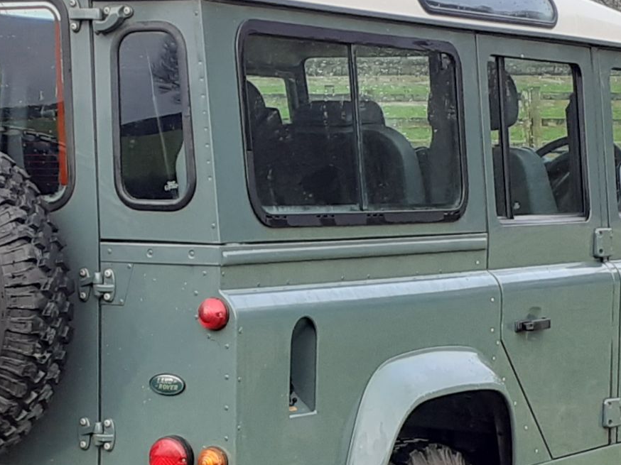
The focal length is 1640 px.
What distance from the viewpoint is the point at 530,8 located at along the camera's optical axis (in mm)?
5830

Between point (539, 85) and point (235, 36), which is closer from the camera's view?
point (235, 36)

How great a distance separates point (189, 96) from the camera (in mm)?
4317

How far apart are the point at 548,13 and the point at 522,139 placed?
20.1 inches

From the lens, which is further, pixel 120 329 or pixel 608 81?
pixel 608 81

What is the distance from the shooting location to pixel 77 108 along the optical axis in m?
4.43

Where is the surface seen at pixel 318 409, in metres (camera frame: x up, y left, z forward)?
(-0.49, -0.02, 4.47)

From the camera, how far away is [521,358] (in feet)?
17.8

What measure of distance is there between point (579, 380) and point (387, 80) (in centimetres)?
141

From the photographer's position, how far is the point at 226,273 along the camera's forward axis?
4.29m

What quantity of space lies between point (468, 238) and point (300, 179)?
2.89 feet

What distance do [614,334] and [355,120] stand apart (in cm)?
163

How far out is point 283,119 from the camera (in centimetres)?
461

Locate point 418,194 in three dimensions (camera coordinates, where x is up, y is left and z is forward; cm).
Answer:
(12, -34, 517)

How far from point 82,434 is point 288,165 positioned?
3.11 feet

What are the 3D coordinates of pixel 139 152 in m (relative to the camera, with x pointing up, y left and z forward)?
(0.21, 0.46, 4.39)

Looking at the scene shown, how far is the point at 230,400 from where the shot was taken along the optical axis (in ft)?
13.9

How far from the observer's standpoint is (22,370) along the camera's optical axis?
4163 millimetres

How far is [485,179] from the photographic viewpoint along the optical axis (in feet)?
18.0

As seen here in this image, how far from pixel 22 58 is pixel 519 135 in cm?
194
